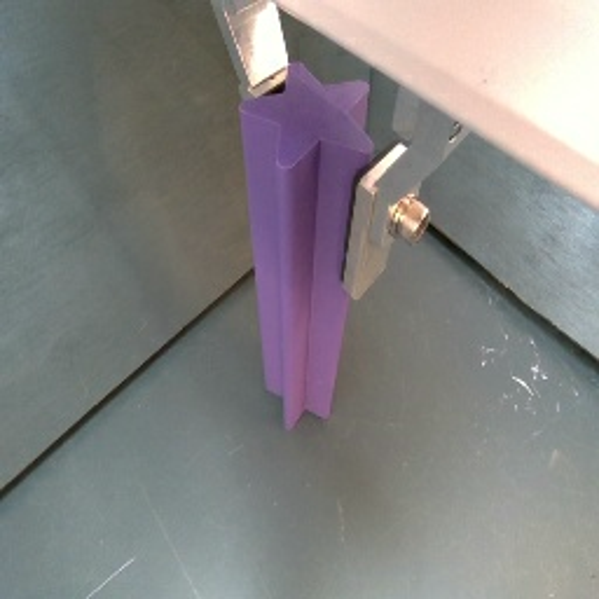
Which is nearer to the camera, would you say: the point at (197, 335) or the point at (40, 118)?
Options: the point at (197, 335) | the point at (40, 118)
the point at (40, 118)

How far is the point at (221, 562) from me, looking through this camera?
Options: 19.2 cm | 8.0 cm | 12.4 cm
19.2 cm

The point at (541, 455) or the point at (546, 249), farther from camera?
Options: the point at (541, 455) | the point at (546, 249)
the point at (546, 249)

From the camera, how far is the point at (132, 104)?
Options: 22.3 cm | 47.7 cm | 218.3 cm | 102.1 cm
22.3 cm

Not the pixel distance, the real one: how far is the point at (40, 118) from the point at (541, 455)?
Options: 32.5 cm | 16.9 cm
32.5 cm

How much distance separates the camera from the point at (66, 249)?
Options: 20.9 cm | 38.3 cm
20.9 cm

